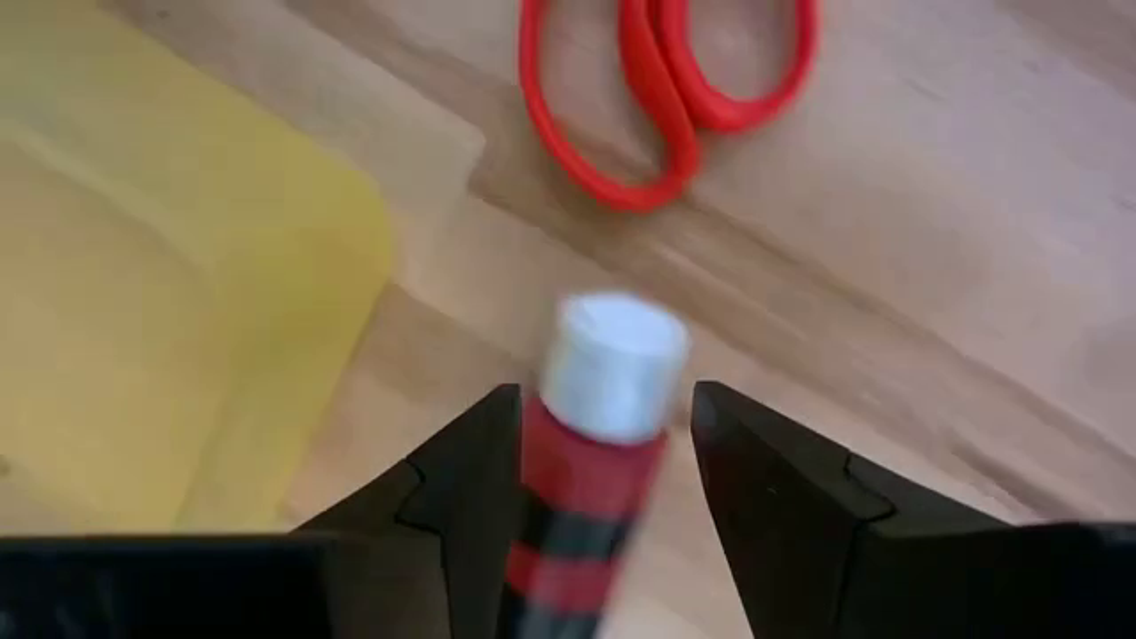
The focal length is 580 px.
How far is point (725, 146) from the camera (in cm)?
12.1
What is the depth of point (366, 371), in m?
0.158
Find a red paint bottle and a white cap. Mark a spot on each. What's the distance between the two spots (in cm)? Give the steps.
Red paint bottle: at (577, 497), depth ≈ 13.2 cm
White cap: at (613, 362), depth ≈ 12.6 cm
Difference in the image plane ≈ 3.2 cm
Depth difference = 13.2 - 12.6 = 0.6 cm
Total distance = √(difference in the image plane² + depth difference²) = √(3.2² + 0.6²) = 3.3 cm
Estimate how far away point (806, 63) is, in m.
0.108
